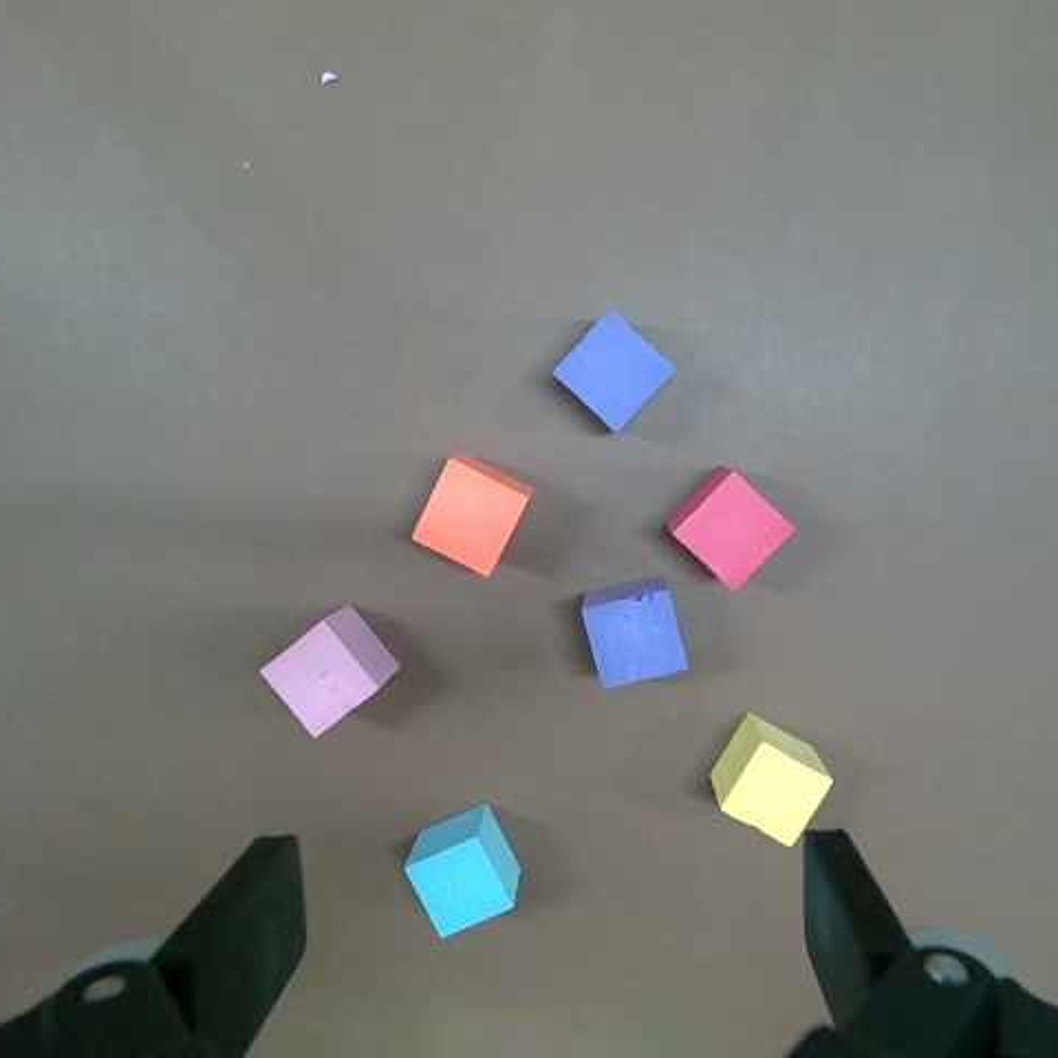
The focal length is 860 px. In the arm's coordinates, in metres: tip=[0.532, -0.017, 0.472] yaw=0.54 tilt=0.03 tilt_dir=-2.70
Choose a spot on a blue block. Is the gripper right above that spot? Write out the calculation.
Blue block: at (613, 369)
Spot straight below the gripper: (609, 540)
Error right in the image ~ 0.005 m
Error up in the image ~ 0.121 m
Image right, in the arm's axes = (cos(yaw), sin(yaw)) = (cos(0.54), sin(0.54)) = (0.858, 0.514)
Image up, in the arm's axes = (-sin(yaw), cos(yaw)) = (-0.514, 0.858)
Move = error right * image right + error up * image up = 0.005 * (0.858, 0.514) + 0.121 * (-0.514, 0.858) = (-0.058, 0.106) m
Goal = tip + move = (0.532, -0.017) + (-0.058, 0.106) = (0.474, 0.089) m
Length of the move = sqrt((-0.058)**2 + 0.106**2) = 0.121 m
Lined up (within 0.02 m)? 0.121 >= 0.02, so no
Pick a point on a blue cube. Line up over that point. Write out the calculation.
Blue cube: at (633, 627)
Spot straight below the gripper: (609, 540)
Error right in the image ~ 0.017 m
Error up in the image ~ -0.053 m
Image right, in the arm's axes = (cos(yaw), sin(yaw)) = (cos(0.54), sin(0.54)) = (0.858, 0.514)
Image up, in the arm's axes = (-sin(yaw), cos(yaw)) = (-0.514, 0.858)
Move = error right * image right + error up * image up = 0.017 * (0.858, 0.514) + (-0.053) * (-0.514, 0.858) = (0.042, -0.037) m
Goal = tip + move = (0.532, -0.017) + (0.042, -0.037) = (0.574, -0.054) m
Length of the move = sqrt(0.042**2 + (-0.037)**2) = 0.056 m
Lined up to begin with (within 0.02 m)? 0.056 >= 0.02, so no
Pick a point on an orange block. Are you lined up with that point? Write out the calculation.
Orange block: at (477, 505)
Spot straight below the gripper: (609, 540)
Error right in the image ~ -0.087 m
Error up in the image ~ 0.031 m
Image right, in the arm's axes = (cos(yaw), sin(yaw)) = (cos(0.54), sin(0.54)) = (0.858, 0.514)
Image up, in the arm's axes = (-sin(yaw), cos(yaw)) = (-0.514, 0.858)
Move = error right * image right + error up * image up = -0.087 * (0.858, 0.514) + 0.031 * (-0.514, 0.858) = (-0.091, -0.018) m
Goal = tip + move = (0.532, -0.017) + (-0.091, -0.018) = (0.441, -0.035) m
Length of the move = sqrt((-0.091)**2 + (-0.018)**2) = 0.093 m
Lined up (within 0.02 m)? 0.093 >= 0.02, so no
